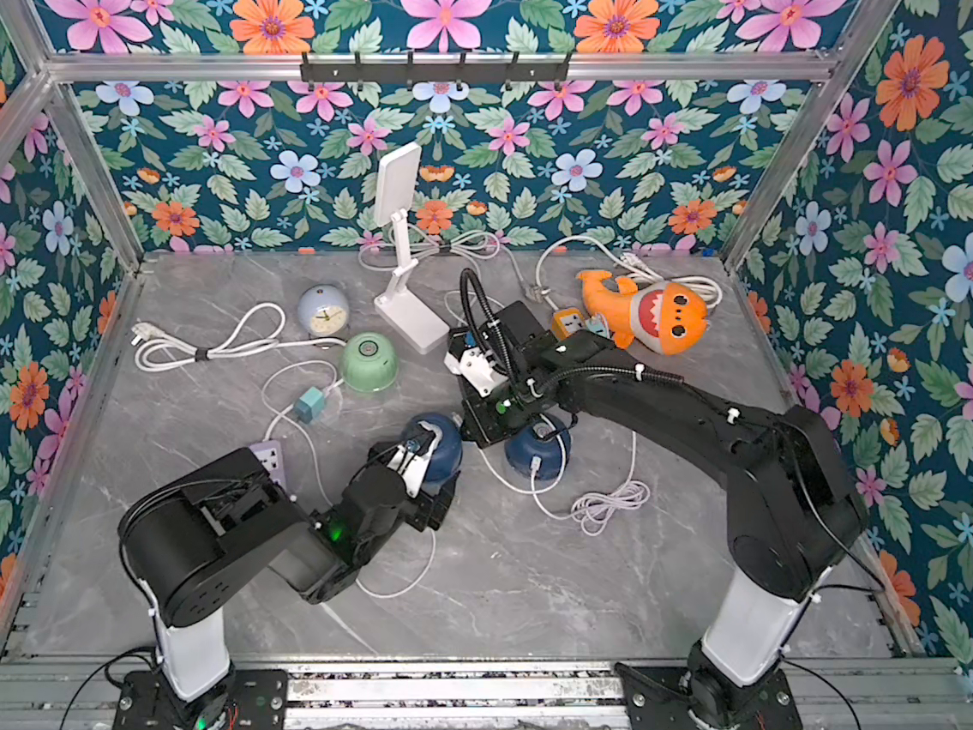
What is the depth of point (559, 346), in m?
0.676
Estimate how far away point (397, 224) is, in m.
0.964
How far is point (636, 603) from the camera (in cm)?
83.1
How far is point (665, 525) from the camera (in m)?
0.895
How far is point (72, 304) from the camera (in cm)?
107.1
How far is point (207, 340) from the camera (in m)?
1.100
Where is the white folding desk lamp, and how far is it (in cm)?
(397, 174), 86.7 cm
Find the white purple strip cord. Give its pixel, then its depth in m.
(260, 328), 1.116 m
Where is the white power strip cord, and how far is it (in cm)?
(634, 266), 117.9 cm
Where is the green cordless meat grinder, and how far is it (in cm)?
(369, 360), 94.5 cm
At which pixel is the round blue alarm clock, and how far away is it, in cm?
(323, 310), 104.2 cm
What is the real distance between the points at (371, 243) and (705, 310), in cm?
61.3
